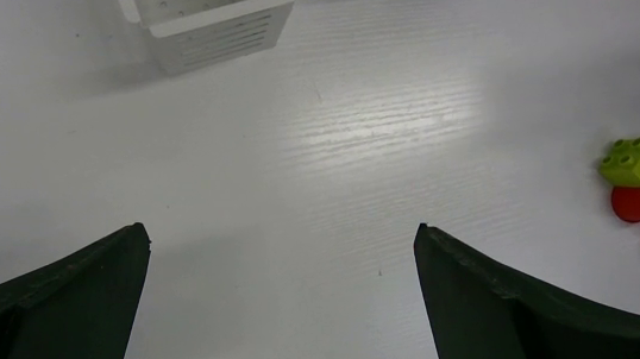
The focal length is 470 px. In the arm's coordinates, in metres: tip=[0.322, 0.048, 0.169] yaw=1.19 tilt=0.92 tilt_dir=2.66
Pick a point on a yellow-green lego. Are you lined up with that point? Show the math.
Yellow-green lego: pixel (633, 164)
Going straight down, the gripper lands at: (257, 218)
Offset right in the picture ≈ 0.266 m
Offset up in the picture ≈ 0.035 m
Picture right, in the arm's axes = (cos(yaw), sin(yaw)) = (cos(1.19), sin(1.19)) = (0.372, 0.928)
Picture up, in the arm's axes = (-sin(yaw), cos(yaw)) = (-0.928, 0.372)
Move = offset right · picture right + offset up · picture up = 0.266 · (0.372, 0.928) + 0.035 · (-0.928, 0.372) = (0.066, 0.260) m
Goal = tip + move = (0.322, 0.048) + (0.066, 0.260) = (0.388, 0.308) m
Length of the move = √(0.066² + 0.260²) = 0.268 m
Lined up (within 0.02 m)? 0.268 ≥ 0.02, so no
